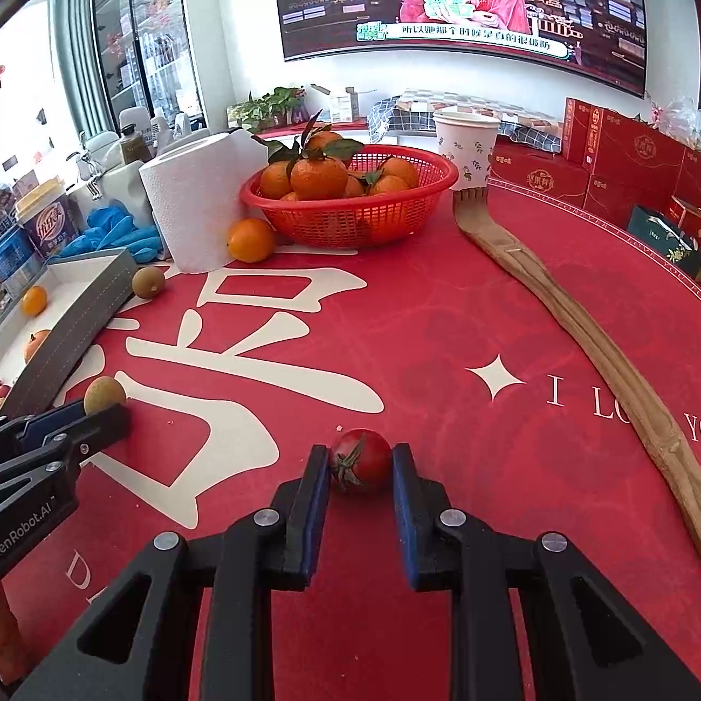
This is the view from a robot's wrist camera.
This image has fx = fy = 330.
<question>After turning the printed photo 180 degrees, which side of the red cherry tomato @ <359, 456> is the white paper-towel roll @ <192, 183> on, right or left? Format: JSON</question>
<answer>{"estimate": "right"}</answer>
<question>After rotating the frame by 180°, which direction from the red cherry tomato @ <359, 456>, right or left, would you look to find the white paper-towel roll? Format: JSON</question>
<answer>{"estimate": "right"}</answer>
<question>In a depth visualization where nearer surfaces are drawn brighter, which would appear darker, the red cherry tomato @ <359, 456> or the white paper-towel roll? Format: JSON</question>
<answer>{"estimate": "the white paper-towel roll"}</answer>
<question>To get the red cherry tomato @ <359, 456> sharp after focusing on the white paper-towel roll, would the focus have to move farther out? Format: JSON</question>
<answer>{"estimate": "no"}</answer>
